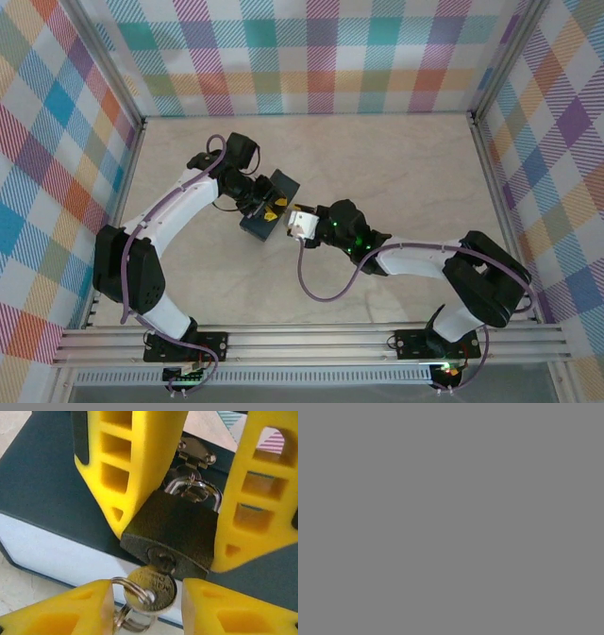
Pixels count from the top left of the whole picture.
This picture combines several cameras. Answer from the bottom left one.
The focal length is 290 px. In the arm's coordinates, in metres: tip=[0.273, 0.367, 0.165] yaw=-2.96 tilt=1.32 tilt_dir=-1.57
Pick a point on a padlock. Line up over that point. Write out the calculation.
Padlock: at (168, 524)
Going straight down, the gripper lands at: (140, 599)
Offset right in the picture ≈ 0.001 m
Offset up in the picture ≈ 0.020 m
Picture right, in the arm's axes = (cos(yaw), sin(yaw)) = (cos(-2.96), sin(-2.96)) = (-0.984, -0.181)
Picture up, in the arm's axes = (-sin(yaw), cos(yaw)) = (0.181, -0.984)
Move = offset right × picture right + offset up × picture up = 0.001 × (-0.984, -0.181) + 0.020 × (0.181, -0.984) = (0.003, -0.020) m
Goal = tip + move = (0.273, 0.367) + (0.003, -0.020) = (0.276, 0.347) m
Distance to move = √(0.003² + (-0.020)²) = 0.02022 m
Lined up before the move (within 0.02 m)? 0.02022 ≥ 0.02, so no
